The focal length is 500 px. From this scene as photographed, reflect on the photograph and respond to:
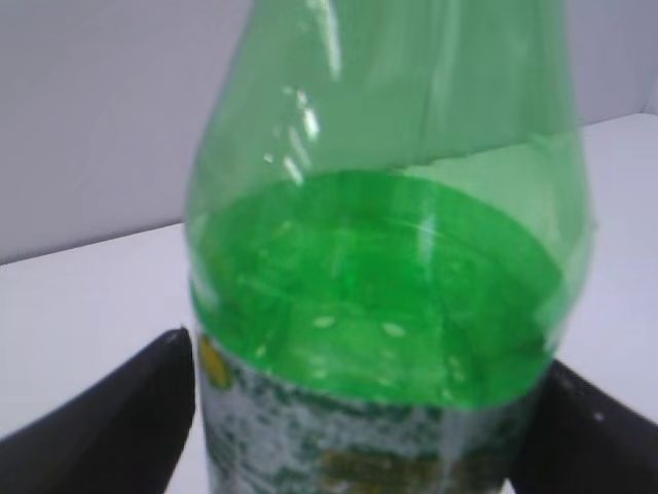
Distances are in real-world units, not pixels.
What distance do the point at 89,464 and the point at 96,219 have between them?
0.298 meters

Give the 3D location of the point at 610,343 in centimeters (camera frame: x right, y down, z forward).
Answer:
(16.5, 6.6, 30.3)

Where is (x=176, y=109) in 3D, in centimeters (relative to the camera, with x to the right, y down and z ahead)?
(-10.4, -8.2, 33.9)

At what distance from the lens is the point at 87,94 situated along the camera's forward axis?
0.995ft

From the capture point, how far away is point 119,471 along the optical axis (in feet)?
0.273

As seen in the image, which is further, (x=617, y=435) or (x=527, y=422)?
(x=527, y=422)

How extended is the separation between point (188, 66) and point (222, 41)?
28 mm

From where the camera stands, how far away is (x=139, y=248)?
320 millimetres

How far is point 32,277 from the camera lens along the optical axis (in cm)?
28.7

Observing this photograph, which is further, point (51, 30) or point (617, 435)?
point (51, 30)

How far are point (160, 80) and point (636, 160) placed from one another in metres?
0.528

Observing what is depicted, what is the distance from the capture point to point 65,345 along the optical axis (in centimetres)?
24.4

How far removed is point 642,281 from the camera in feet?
1.198

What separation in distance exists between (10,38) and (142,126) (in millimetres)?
84

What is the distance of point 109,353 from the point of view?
0.242m

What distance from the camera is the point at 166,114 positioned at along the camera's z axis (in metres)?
0.336

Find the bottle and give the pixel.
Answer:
(386, 297)

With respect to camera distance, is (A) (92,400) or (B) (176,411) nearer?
(A) (92,400)
